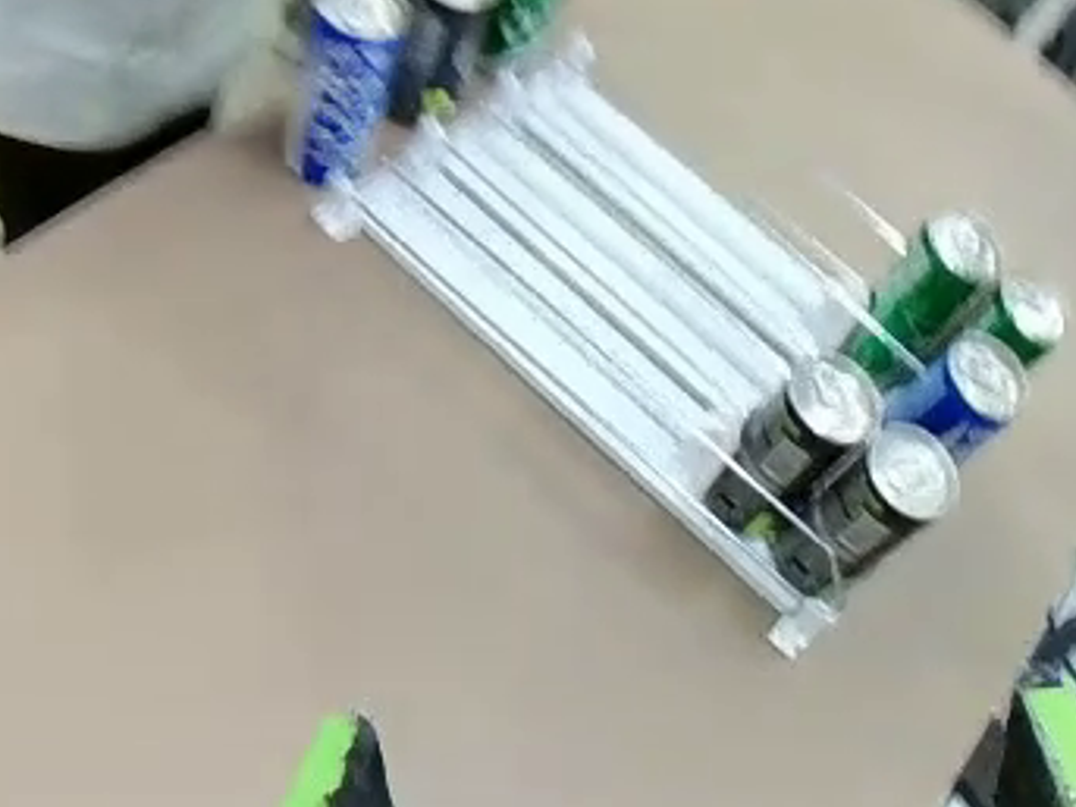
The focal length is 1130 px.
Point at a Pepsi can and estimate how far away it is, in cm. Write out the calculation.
Pixel: (964, 400)
Edges: (932, 365), (992, 433)
Span in pixels = sqrt((992 - 932)^2 + (433 - 365)^2) = 91 px
Actual span ≈ 4.8 cm
Distance from the camera = focal length * actual span / span in pixels = 1130 * 4.8 / 91 = 59.6 cm
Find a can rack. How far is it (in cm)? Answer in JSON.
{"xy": [644, 299], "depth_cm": 70.8}
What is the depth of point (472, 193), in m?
0.704
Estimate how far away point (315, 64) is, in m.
0.594
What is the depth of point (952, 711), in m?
0.647
